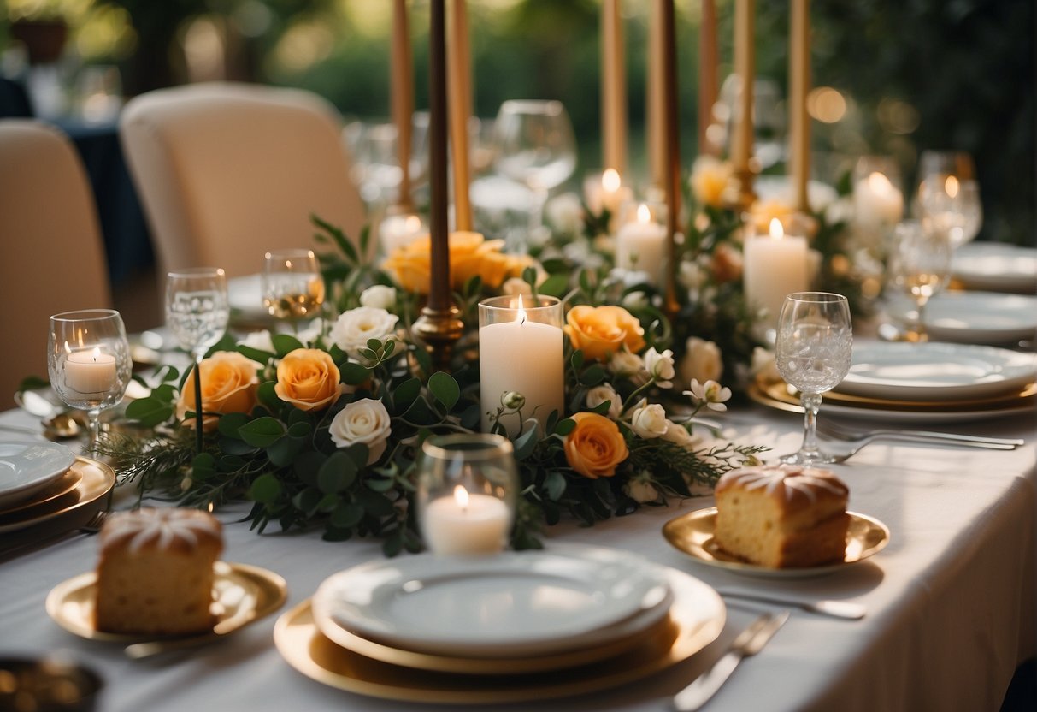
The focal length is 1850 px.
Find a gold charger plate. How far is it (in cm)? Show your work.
Location: (522, 687)
Edges: (296, 668), (719, 634)
Apparent size = √((719 - 296)² + (668 - 634)²) = 424 px
Actual size ≈ 30.3 cm
Distance = focal length × actual size / apparent size = 1850 × 30.3 / 424 = 132.2 cm
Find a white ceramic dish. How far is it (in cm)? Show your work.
Location: (493, 600)
Edges: (316, 606), (668, 594)
Apparent size = √((668 - 316)² + (606 - 594)²) = 352 px
Actual size ≈ 25.7 cm
Distance = focal length × actual size / apparent size = 1850 × 25.7 / 352 = 135.1 cm
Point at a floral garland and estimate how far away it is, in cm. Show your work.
Location: (384, 410)
Edges: (103, 447), (726, 394)
Apparent size = √((726 - 103)² + (447 - 394)²) = 625 px
Actual size ≈ 57.2 cm
Distance = focal length × actual size / apparent size = 1850 × 57.2 / 625 = 169.3 cm
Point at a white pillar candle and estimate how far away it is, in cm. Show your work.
Location: (521, 366)
Edges: (517, 434), (521, 296)
Apparent size = √((521 - 517)² + (434 - 296)²) = 138 px
Actual size ≈ 12.7 cm
Distance = focal length × actual size / apparent size = 1850 × 12.7 / 138 = 170.3 cm
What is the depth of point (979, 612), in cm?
161.2
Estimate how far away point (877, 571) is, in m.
1.51
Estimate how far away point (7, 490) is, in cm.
158.8
